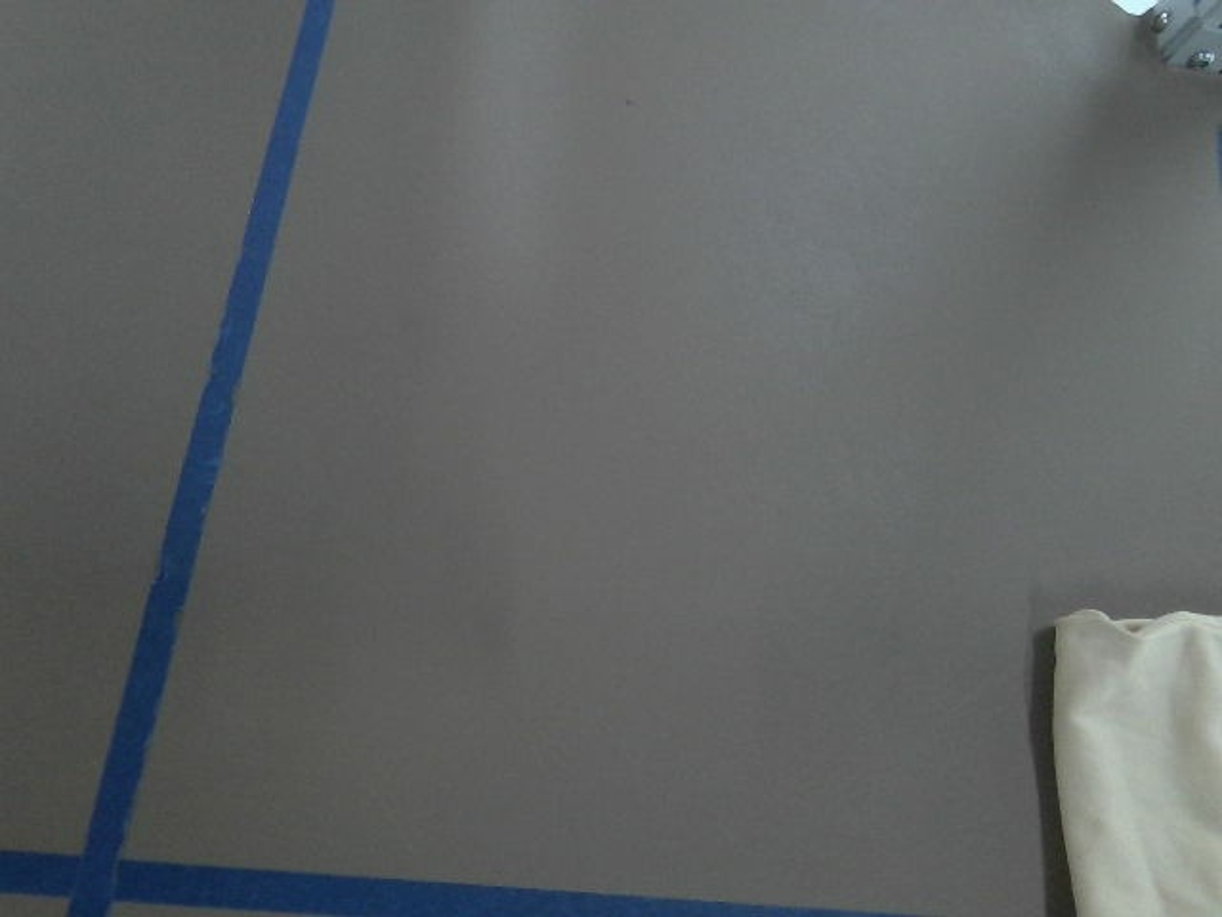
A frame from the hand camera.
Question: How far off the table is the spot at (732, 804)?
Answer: 0.0 centimetres

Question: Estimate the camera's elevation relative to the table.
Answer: 26.7 centimetres

